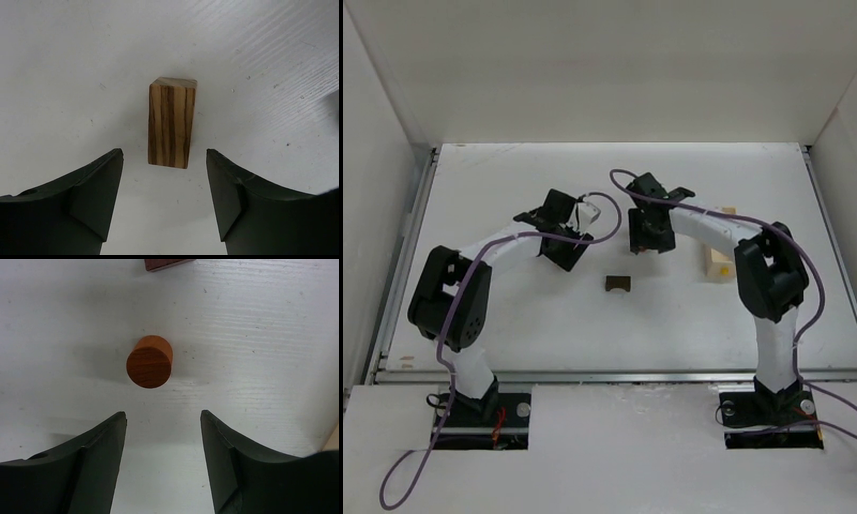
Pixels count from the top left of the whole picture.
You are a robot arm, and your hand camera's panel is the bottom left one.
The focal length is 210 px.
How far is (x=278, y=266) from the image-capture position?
129mm

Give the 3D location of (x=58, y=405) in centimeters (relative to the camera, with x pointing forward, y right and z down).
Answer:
(18.3, -9.9, 1.5)

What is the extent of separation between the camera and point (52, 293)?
14.0 centimetres

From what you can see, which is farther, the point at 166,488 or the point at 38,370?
the point at 166,488

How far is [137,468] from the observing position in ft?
0.712

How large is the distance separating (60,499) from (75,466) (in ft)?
0.034

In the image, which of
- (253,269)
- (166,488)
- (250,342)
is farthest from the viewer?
(166,488)

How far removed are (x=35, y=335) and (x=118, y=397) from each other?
0.077 meters

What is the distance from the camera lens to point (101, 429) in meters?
0.106

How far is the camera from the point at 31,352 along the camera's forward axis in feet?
0.527

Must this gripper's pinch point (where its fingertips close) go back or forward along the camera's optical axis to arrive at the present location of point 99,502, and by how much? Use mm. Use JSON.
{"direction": "back", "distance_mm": 56}

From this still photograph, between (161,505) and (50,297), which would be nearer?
(50,297)

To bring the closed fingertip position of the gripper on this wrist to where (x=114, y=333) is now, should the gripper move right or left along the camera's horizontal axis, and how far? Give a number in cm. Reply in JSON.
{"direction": "left", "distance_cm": 3.5}

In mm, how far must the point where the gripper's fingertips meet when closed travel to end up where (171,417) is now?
37

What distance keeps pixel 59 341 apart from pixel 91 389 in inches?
1.73

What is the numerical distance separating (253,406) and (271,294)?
87 millimetres

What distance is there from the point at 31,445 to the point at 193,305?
20.2cm

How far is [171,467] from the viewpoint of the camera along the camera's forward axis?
0.215m

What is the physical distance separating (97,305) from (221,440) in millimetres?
120

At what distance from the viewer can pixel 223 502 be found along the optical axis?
0.283ft

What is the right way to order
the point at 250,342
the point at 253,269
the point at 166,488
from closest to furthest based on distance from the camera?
the point at 253,269, the point at 250,342, the point at 166,488

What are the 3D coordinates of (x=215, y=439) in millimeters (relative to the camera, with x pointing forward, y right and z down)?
(98, 21, 24)

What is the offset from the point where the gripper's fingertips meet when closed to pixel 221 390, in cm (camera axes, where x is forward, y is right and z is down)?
(2.2, 4.7, -1.8)

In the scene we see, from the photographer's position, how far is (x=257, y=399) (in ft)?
0.570

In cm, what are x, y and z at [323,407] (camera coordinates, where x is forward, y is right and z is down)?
(17.5, 12.9, 1.6)

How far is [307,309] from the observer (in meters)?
0.140

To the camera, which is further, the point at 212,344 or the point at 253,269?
the point at 212,344
